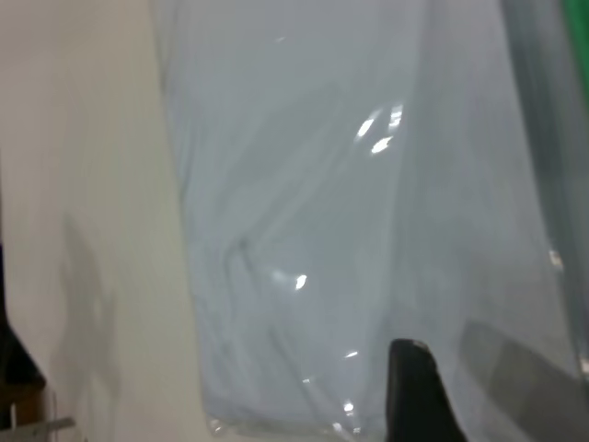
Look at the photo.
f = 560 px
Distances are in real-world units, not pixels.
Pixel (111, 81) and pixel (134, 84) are 3.6 cm apart.
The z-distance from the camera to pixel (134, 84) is 34.1 cm.
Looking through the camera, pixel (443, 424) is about 9.0 cm away.
